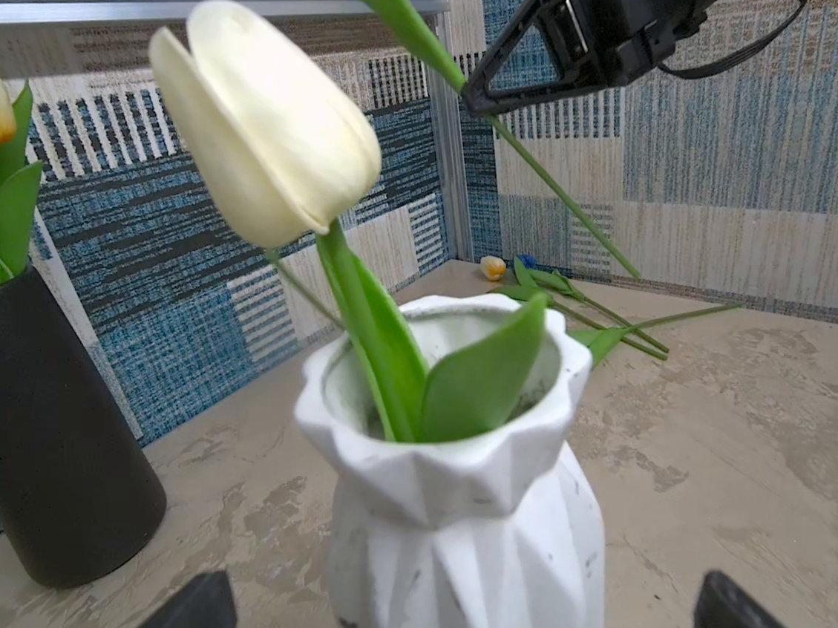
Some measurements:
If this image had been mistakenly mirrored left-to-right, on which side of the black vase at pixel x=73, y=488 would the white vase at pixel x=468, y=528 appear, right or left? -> Left.
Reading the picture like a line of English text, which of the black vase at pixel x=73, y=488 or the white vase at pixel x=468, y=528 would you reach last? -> The white vase.
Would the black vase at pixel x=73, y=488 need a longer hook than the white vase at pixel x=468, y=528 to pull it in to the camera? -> Yes.
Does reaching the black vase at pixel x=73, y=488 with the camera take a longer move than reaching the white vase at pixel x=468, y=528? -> Yes.
